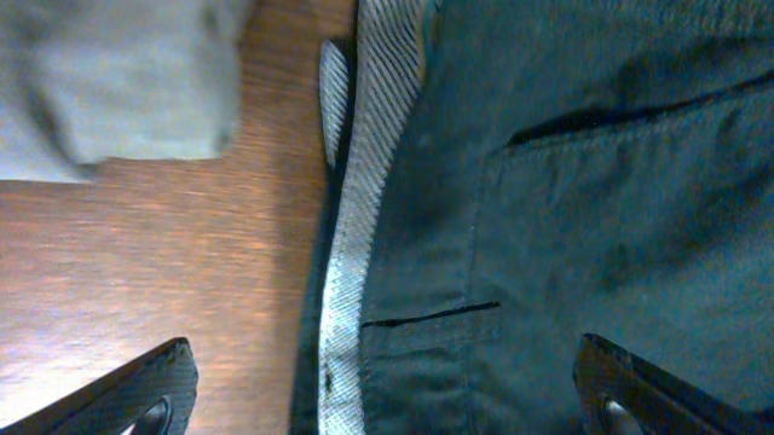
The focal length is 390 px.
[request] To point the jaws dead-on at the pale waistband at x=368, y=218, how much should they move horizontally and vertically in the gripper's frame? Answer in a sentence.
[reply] To line the gripper up with the pale waistband at x=368, y=218, it should move 0.7 cm left and 0.7 cm up.
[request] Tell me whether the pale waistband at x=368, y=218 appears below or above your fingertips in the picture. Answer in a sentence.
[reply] In the picture, the pale waistband at x=368, y=218 is above the fingertips.
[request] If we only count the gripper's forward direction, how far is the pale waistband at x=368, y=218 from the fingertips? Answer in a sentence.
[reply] The approach depth from the fingertips to the pale waistband at x=368, y=218 is about 6.3 cm.
